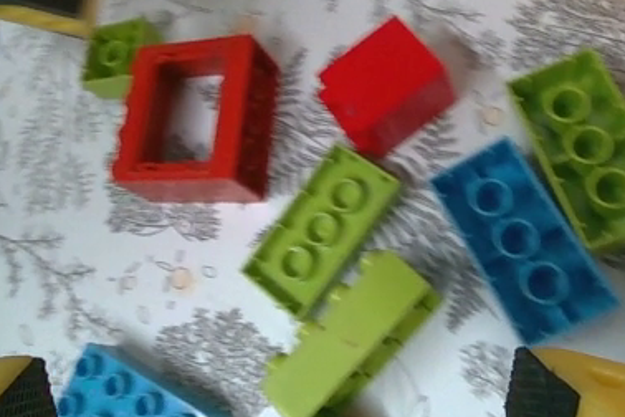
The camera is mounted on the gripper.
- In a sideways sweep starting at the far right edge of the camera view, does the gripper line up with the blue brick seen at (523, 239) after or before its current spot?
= before
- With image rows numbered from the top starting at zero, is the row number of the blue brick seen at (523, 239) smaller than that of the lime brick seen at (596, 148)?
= no
